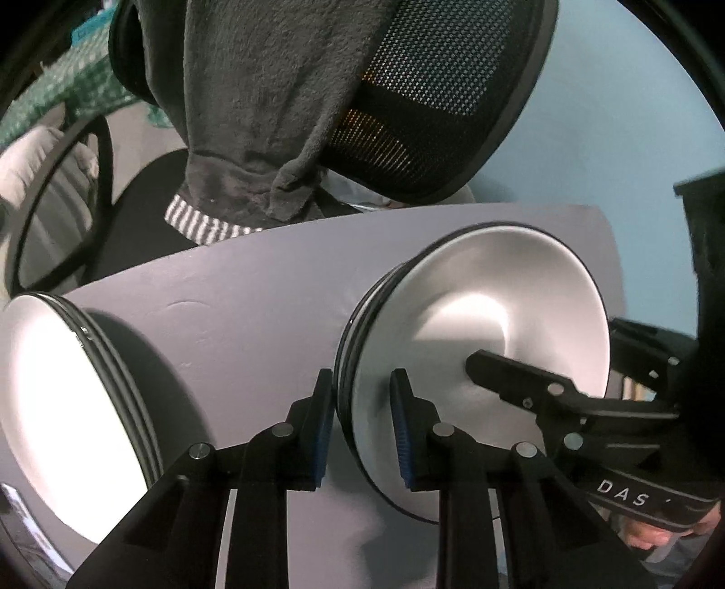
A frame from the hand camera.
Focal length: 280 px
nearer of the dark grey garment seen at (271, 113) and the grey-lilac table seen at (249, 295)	the grey-lilac table
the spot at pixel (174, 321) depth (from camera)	137 millimetres
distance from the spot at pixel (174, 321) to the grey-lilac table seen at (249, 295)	51 millimetres
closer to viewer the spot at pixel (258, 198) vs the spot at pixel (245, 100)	the spot at pixel (245, 100)
